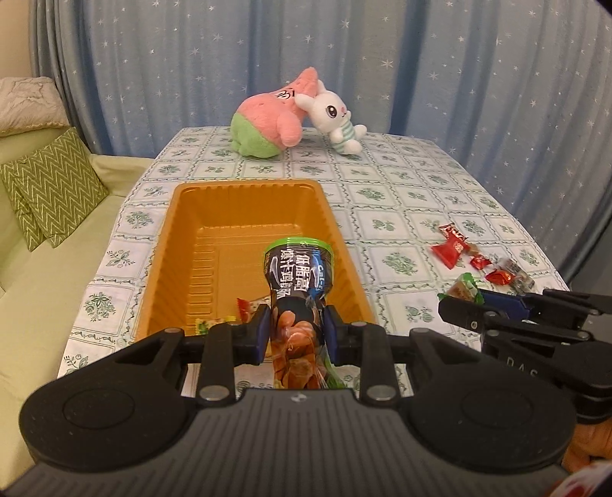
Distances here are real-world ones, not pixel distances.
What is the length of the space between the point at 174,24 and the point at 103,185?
72.8 cm

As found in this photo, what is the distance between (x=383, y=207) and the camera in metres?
0.493

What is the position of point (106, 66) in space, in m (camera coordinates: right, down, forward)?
(-0.814, -0.745, 0.835)

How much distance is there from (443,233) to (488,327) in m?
0.355

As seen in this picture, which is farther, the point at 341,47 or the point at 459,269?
the point at 341,47

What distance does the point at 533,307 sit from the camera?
14.4 cm

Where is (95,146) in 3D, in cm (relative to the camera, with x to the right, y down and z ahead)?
(-96.3, -45.4, 105.5)

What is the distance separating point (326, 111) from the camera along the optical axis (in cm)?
57.0

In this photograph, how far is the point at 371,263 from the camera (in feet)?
1.291

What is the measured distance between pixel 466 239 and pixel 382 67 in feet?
1.817

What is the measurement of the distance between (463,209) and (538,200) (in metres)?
0.851

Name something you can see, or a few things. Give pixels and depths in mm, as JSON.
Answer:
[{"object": "orange tray", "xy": [183, 244], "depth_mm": 350}, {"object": "table", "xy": [402, 199], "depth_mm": 518}]

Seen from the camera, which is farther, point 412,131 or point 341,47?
point 412,131

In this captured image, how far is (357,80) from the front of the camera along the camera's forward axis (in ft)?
2.492

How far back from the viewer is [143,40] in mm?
756

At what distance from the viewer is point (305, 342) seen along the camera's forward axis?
0.125 m

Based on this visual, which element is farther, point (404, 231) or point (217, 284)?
point (404, 231)

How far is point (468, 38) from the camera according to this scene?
0.585 metres
